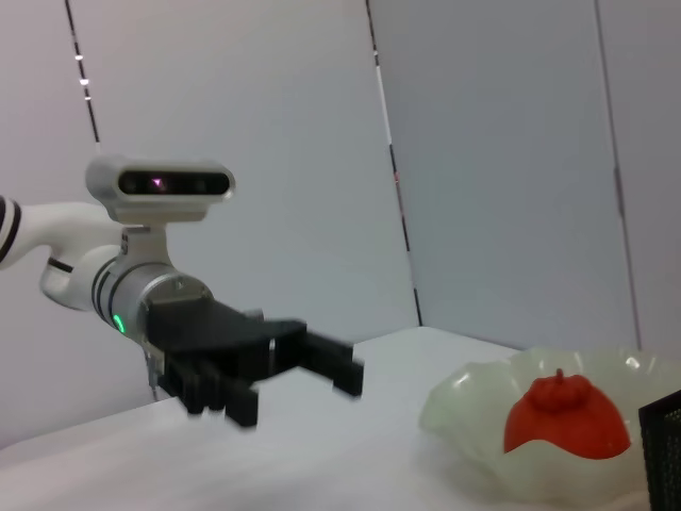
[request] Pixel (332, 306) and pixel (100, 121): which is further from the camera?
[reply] Pixel (332, 306).
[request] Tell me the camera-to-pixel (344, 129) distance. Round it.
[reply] Approximately 93 centimetres.
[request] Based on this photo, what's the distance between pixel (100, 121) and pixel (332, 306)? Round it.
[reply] Approximately 40 centimetres.
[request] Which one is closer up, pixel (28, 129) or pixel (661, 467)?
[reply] Pixel (661, 467).
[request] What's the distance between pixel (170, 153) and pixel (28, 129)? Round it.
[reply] Approximately 17 centimetres.
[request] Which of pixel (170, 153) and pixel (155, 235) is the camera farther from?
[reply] Pixel (170, 153).
